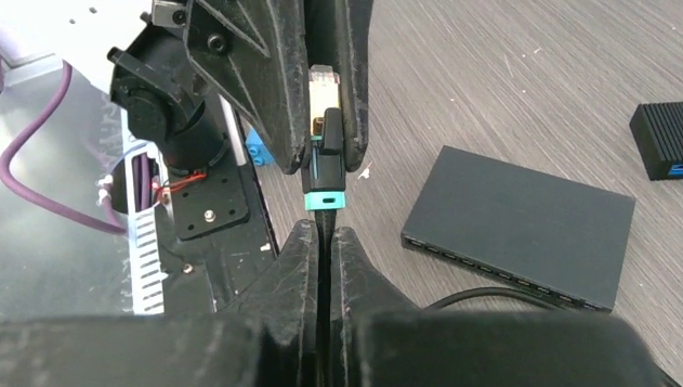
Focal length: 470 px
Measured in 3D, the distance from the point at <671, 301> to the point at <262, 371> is thirty-nine centimetres.
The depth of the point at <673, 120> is forty centimetres.
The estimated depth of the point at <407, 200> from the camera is forty-two centimetres.
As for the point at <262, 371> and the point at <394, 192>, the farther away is the point at <394, 192>.
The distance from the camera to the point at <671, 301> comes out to thirty-four centimetres.
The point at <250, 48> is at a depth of sixteen centimetres.
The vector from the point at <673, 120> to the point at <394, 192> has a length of twenty-four centimetres.
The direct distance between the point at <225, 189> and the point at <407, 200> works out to seventeen centimetres.
